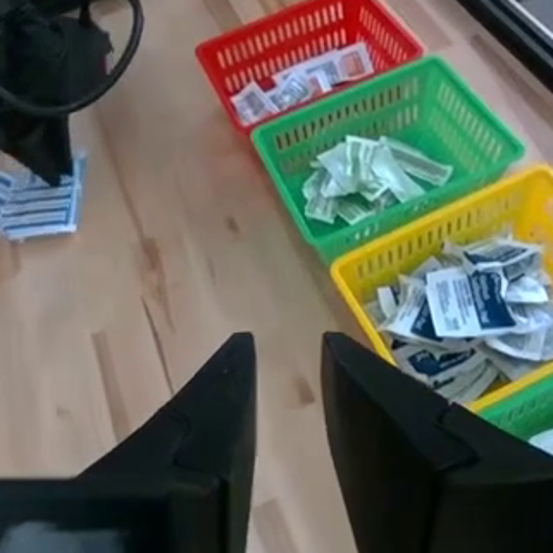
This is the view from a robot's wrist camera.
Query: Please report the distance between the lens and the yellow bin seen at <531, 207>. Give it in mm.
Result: 358
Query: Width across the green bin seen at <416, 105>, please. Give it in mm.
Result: 154
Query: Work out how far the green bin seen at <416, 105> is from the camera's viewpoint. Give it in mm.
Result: 434
